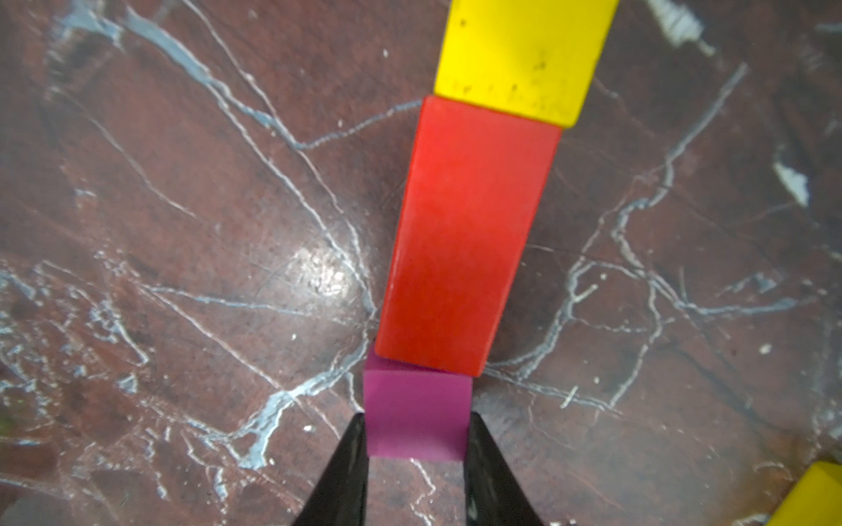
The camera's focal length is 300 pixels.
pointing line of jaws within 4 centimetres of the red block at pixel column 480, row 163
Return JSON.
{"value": false}
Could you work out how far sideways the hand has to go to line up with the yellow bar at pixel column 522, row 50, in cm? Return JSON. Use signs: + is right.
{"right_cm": 2.0}
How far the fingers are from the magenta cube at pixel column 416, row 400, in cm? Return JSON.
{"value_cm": 1.8}
